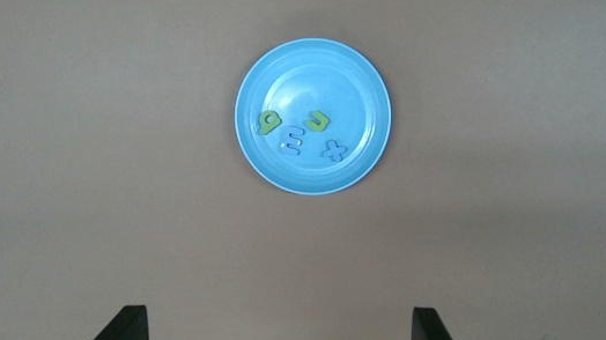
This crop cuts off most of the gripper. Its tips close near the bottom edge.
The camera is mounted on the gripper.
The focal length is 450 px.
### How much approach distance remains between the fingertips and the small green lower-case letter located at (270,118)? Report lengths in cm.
Around 43.4 cm.

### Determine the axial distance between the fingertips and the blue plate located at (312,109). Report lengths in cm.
Around 43.5 cm.

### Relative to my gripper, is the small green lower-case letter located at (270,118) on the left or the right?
Left.

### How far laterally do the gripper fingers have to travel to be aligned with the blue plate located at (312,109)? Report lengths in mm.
Right 16 mm.

